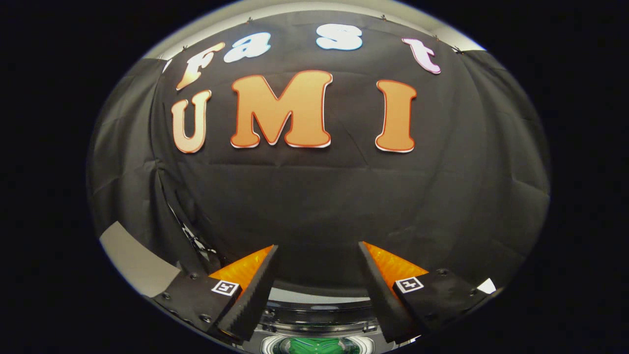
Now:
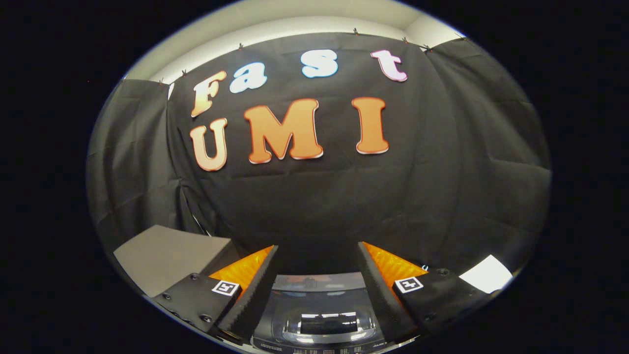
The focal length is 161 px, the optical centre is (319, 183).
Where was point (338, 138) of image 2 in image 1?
[352, 126]
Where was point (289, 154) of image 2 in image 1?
[284, 139]
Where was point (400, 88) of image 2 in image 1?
[433, 81]
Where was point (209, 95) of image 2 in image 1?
[200, 66]
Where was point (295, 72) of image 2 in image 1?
[306, 42]
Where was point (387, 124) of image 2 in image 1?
[416, 119]
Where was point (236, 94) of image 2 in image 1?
[229, 63]
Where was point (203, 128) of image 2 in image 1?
[185, 101]
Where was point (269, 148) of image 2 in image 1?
[257, 129]
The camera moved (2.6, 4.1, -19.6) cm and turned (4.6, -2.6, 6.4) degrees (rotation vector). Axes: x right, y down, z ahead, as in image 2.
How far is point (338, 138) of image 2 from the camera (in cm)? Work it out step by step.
Match in image 1: (352, 126)
Lens distortion: too large to triangulate
Estimated depth ≈ 71.8 cm
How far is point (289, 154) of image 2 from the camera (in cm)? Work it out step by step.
Match in image 1: (284, 139)
Lens distortion: too large to triangulate
Estimated depth ≈ 75.5 cm
